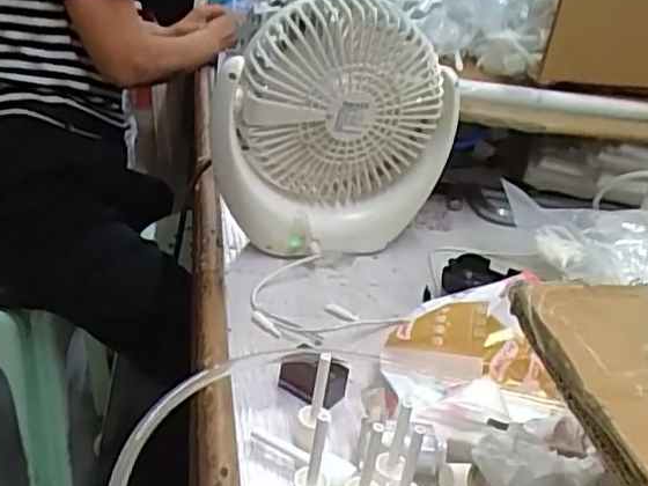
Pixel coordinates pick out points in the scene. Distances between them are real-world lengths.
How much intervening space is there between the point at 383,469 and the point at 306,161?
27.8 centimetres

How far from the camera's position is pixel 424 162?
2.033 feet

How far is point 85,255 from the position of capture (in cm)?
90.9

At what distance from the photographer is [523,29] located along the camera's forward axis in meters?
0.750

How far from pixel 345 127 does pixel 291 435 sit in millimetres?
258

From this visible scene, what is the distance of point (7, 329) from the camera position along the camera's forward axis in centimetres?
98.2

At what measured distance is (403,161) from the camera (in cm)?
64.0

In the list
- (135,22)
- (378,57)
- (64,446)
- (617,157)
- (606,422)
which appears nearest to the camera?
(606,422)

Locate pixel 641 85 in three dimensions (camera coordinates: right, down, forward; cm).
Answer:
(35.9, -17.9, 82.8)

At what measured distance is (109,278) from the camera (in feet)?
3.016

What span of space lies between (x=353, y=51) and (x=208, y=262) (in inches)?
8.12

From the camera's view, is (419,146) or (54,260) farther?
(54,260)

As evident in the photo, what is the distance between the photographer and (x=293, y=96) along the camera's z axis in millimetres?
564

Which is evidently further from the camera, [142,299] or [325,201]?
[142,299]

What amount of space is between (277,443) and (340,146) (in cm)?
25.9

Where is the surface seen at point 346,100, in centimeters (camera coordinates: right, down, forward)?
(1.8, -11.1, 56.5)

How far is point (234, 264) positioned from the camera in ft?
1.999

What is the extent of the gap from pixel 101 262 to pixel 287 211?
0.404 m

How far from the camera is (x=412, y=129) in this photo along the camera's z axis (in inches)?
23.78

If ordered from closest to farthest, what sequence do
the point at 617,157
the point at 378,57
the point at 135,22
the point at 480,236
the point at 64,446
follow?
the point at 378,57, the point at 480,236, the point at 617,157, the point at 135,22, the point at 64,446

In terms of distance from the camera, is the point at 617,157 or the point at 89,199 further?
the point at 89,199

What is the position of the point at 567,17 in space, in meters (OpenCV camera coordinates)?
(0.246, -0.228, 0.738)

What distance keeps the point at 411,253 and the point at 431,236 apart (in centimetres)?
4.5
